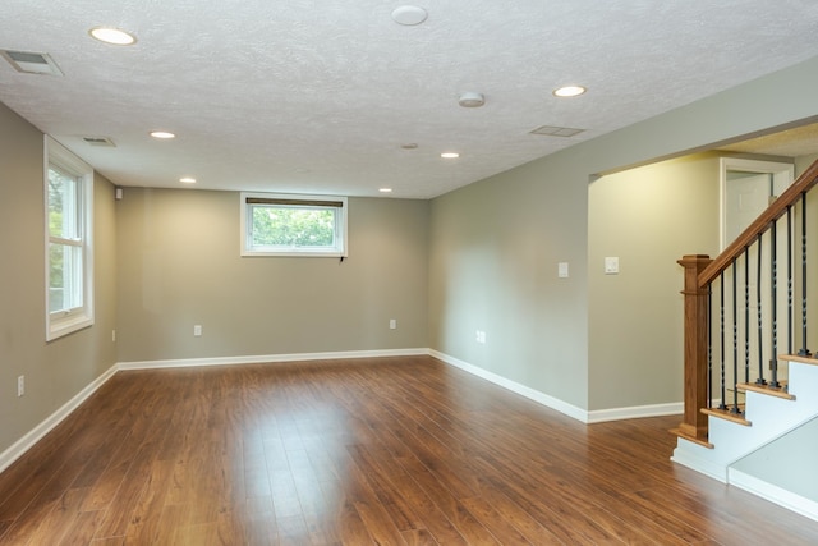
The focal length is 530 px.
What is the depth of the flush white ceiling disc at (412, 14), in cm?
206.1
